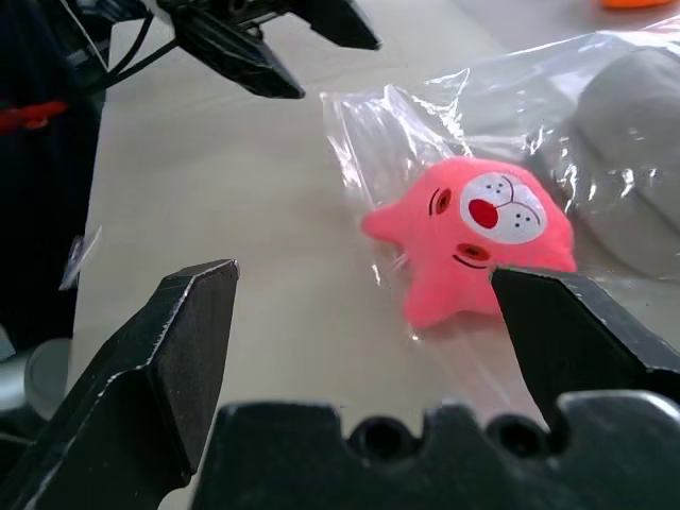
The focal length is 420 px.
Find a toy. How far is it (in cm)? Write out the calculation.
Location: (478, 238)
Endpoints: (410, 272), (547, 193)
Apparent span = sqrt((547 - 410)**2 + (272 - 193)**2) = 158 px
Physical span ~ 7.4 cm
Depth = focal length * physical span / apparent span = 420 * 7.4 / 158 = 19.7 cm
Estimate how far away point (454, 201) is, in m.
0.19
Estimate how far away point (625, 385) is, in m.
0.06
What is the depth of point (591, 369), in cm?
6.7
